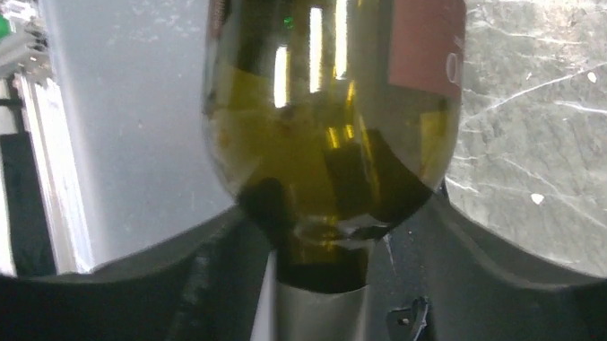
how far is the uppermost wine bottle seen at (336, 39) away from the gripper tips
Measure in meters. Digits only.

0.080

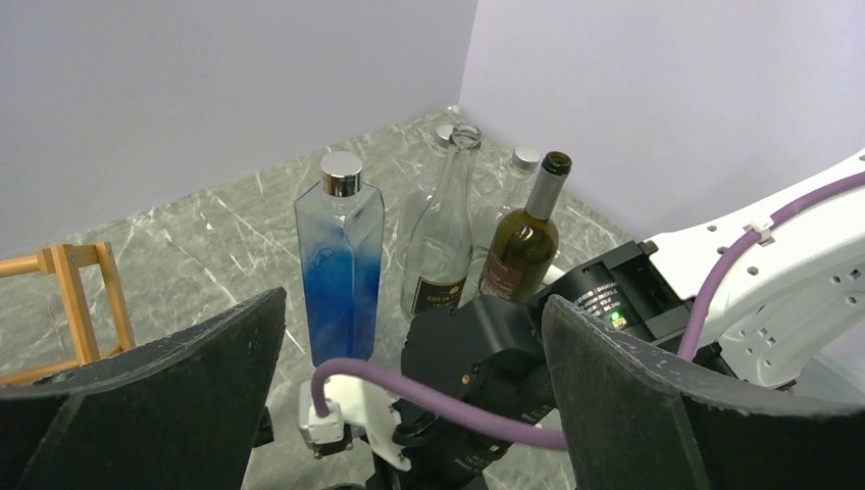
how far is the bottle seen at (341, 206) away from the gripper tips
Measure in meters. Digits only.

0.222

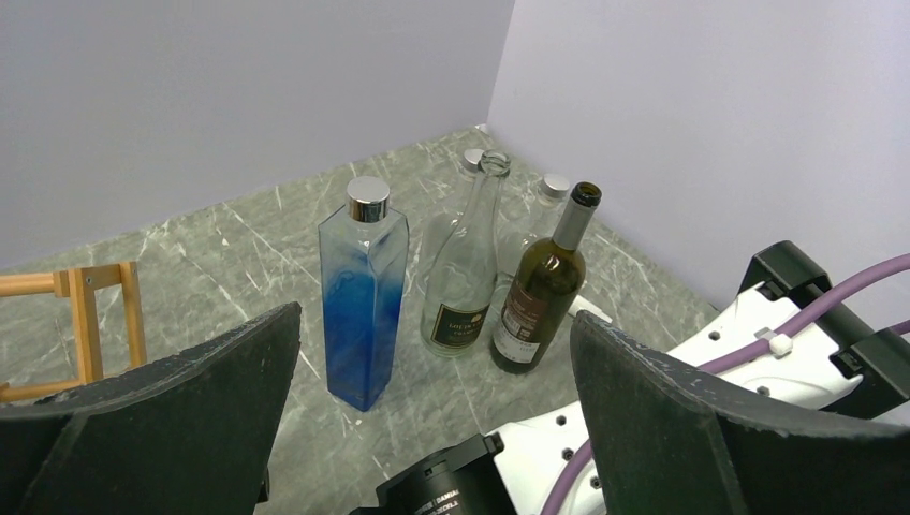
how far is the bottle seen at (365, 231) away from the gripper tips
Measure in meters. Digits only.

0.231

